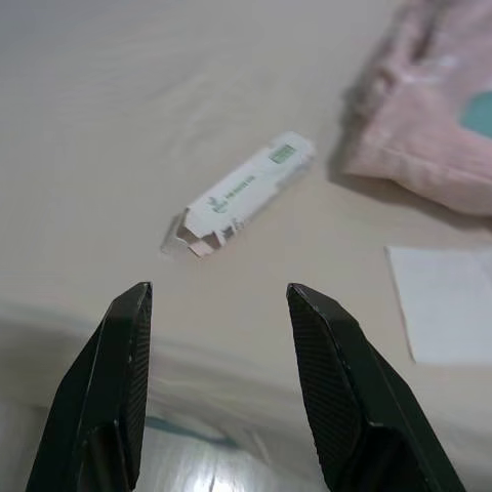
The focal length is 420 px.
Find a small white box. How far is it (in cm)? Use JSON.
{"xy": [241, 193], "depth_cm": 35.5}
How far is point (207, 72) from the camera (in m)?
0.47
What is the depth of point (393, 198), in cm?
39.7
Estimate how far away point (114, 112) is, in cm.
44.3
